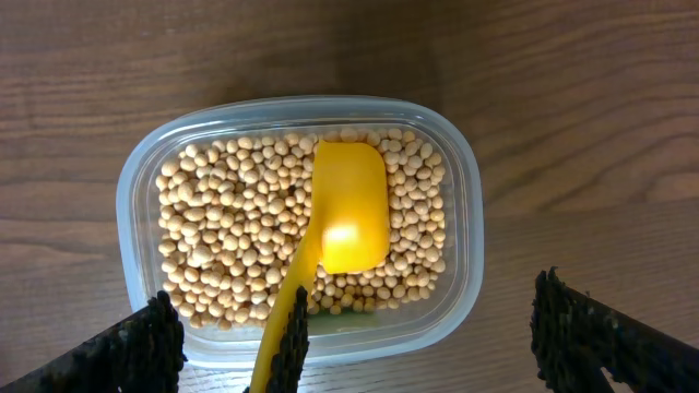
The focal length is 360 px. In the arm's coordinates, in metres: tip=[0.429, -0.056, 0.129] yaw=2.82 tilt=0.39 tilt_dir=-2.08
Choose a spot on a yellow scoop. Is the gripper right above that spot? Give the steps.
Yellow scoop: pixel (345, 238)
Where the gripper would land: (336, 267)
Gap right in the image ≈ 0.004 m
Gap up in the image ≈ 0.014 m
Image right, in the arm's axes = (cos(yaw), sin(yaw)) = (cos(2.82), sin(2.82)) = (-0.949, 0.316)
Image up, in the arm's axes = (-sin(yaw), cos(yaw)) = (-0.316, -0.949)
Move = gap right × image right + gap up × image up = 0.004 × (-0.949, 0.316) + 0.014 × (-0.316, -0.949) = (-0.008, -0.012) m
Goal = tip + move = (0.429, -0.056) + (-0.008, -0.012) = (0.421, -0.068) m
Distance to move = √((-0.008)² + (-0.012)²) = 0.014 m
Lined up (within 0.02 m)? 0.014 < 0.02, so yes
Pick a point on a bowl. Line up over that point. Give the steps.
Bowl: pixel (353, 337)
Where the gripper would land: (336, 267)
Gap right in the image ≈ 0.009 m
Gap up in the image ≈ -0.035 m
Image right, in the arm's axes = (cos(yaw), sin(yaw)) = (cos(2.82), sin(2.82)) = (-0.949, 0.316)
Image up, in the arm's axes = (-sin(yaw), cos(yaw)) = (-0.316, -0.949)
Move = gap right × image right + gap up × image up = 0.009 × (-0.949, 0.316) + (-0.035) × (-0.316, -0.949) = (0.003, 0.036) m
Goal = tip + move = (0.429, -0.056) + (0.003, 0.036) = (0.432, -0.020) m
Distance to move = √(0.003² + 0.036²) = 0.036 m
Lined up before moving (within 0.02 m)? 0.036 ≥ 0.02, so no
